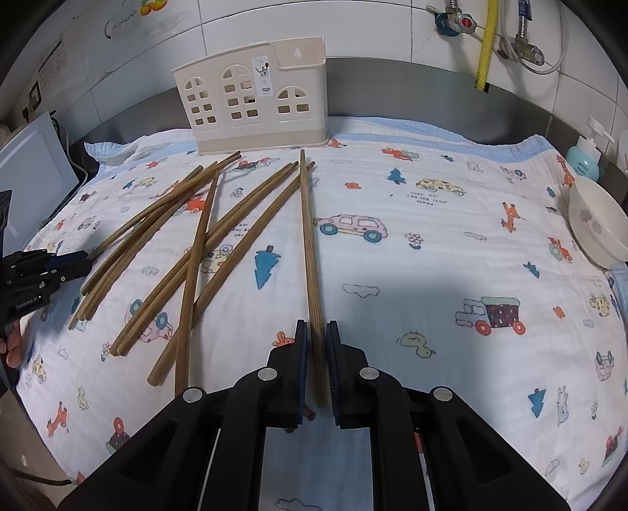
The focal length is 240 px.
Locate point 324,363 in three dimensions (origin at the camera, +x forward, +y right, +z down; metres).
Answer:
(0.113, 0.005, 0.048)

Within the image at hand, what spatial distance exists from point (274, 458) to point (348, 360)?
2.50 inches

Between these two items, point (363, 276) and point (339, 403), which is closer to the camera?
point (339, 403)

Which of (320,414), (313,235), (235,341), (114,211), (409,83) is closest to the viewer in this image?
(320,414)

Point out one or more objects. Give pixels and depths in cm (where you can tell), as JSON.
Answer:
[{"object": "cream holder", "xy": [255, 102], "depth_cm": 23.1}, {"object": "single chopstick", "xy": [308, 235], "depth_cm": 16.9}, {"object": "white bowl", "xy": [596, 228]}, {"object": "blue pump bottle", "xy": [586, 157]}]

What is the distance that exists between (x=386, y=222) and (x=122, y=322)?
220 millimetres

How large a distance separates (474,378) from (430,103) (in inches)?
14.99

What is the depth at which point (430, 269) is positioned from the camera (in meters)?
0.150

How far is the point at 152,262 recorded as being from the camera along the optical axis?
172 mm

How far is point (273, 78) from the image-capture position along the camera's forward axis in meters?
0.204

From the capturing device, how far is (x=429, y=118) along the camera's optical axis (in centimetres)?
30.5

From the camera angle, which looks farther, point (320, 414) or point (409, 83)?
point (409, 83)

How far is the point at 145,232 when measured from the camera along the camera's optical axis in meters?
0.195

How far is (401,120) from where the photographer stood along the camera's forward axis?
1.021 feet

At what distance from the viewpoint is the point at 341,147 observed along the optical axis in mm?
270

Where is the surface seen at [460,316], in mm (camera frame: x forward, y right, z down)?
(126, 90, 30)

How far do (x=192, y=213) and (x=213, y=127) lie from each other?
5.76 inches

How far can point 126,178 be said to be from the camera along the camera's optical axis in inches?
11.93
